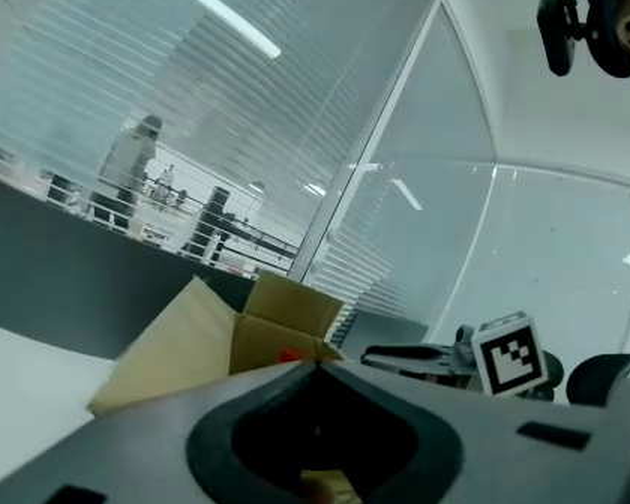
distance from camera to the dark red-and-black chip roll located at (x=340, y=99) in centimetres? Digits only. No dark red-and-black chip roll visible
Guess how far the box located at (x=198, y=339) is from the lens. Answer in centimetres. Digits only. 21.9
